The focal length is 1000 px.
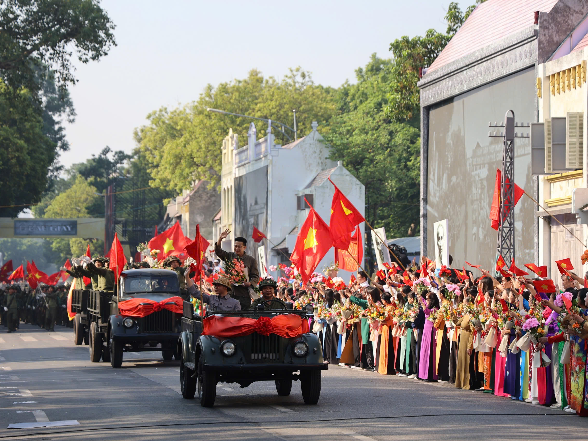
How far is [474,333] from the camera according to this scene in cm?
1553

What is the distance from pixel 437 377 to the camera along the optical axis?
17270mm

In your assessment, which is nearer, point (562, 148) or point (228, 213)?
point (562, 148)

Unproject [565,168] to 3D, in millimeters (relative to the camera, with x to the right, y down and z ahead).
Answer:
(6720, -1296, 24564)

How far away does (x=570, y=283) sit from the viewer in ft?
45.5

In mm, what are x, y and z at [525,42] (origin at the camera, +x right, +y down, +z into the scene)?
(6317, -4853, 27144)

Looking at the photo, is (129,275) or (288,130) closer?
(129,275)

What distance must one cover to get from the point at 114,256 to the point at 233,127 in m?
46.2

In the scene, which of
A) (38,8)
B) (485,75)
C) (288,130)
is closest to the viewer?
(485,75)

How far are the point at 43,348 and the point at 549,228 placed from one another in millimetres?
14498

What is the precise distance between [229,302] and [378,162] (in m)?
42.1

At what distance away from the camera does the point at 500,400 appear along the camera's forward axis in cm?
1406

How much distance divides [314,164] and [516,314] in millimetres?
44664

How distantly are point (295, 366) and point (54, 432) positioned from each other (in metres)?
3.22

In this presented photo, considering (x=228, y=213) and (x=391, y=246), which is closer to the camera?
(x=391, y=246)

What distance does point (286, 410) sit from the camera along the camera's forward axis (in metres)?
12.5

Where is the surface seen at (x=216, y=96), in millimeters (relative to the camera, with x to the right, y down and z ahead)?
(-5381, -8568, 68774)

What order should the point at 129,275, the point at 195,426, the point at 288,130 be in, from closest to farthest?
the point at 195,426
the point at 129,275
the point at 288,130

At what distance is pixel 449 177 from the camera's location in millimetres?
32353

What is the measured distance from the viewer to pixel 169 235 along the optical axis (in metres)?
35.4

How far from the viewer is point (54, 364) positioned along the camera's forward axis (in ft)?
71.1

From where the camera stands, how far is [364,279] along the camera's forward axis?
70.9ft

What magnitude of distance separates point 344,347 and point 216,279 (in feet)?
27.6
